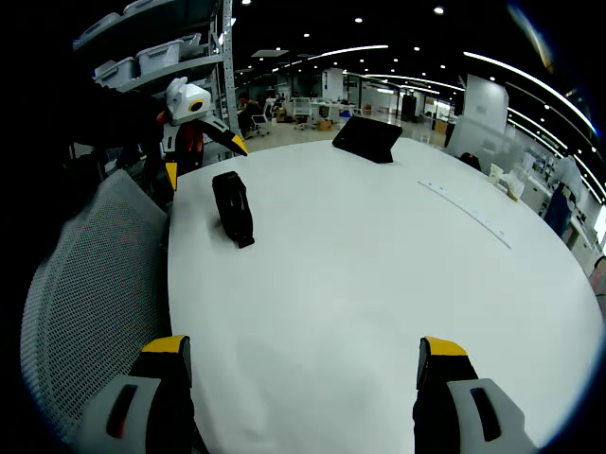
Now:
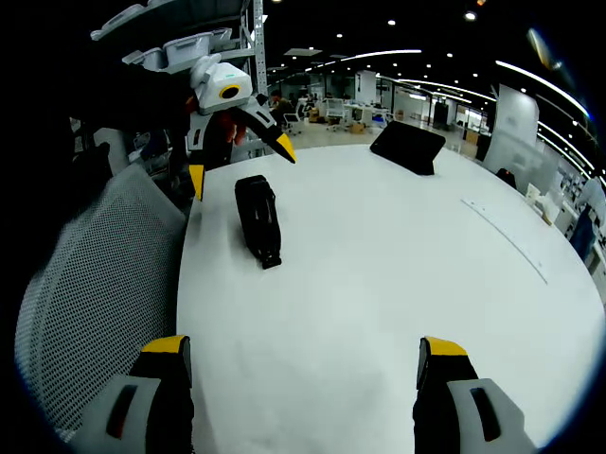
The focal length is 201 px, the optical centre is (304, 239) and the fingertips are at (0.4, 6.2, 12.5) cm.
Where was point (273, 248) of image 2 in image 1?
[247, 231]
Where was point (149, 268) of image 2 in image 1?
[139, 261]
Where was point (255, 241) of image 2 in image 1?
[231, 226]
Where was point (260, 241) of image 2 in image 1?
[236, 226]
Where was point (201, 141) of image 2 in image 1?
[173, 145]
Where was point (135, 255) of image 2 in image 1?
[127, 251]
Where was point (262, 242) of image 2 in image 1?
[237, 227]
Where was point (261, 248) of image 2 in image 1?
[237, 231]
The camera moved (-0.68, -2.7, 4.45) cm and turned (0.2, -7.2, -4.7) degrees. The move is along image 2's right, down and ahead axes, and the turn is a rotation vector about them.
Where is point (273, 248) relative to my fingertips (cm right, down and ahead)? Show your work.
In image 1: (247, 231)
Lens distortion: small
Without the rotation = (247, 231) rotated by (-0.2, 7.2, 4.7) degrees = (274, 228)
Parallax in y = 228 - 248 = -20 px
Pixels from centre = 228 - 239 = -11 px
Depth = (focal length · move down - pixels from centre · move ahead) / parallax = (201 · (-2.7) - (-11) · 4.45) / (-20) = (-542.7 - (-48.95)) / (-20) = -493.75 / (-20) = 24.7 cm
Right of the camera = (x - centre x) · depth / focal length = (273 - 304) · 24.7 / 201 = -3.8 cm
Down from the camera = (y - centre y) · depth / focal length = (248 - 239) · 24.7 / 201 = 1.1 cm
Offset = (right, down, depth) - fingertips = (-3.8, 1.1, 24.7) - (0.4, 6.2, 12.5) = (-4.2, -5.1, 12.2) cm
Is that point where the fingertips would close? no
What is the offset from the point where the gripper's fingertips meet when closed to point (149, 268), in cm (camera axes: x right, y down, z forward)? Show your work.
In image 1: (139, 261)
Lens distortion: too large to triangulate
Estimated depth ≈ 21.5 cm
Right of the camera ≈ -21.5 cm
Down from the camera ≈ 4.0 cm
Offset = (right, down, depth) - fingertips = (-21.5, 4.0, 21.5) - (0.4, 6.2, 12.5) = (-21.9, -2.2, 9.0) cm
Is that point where the fingertips would close? no
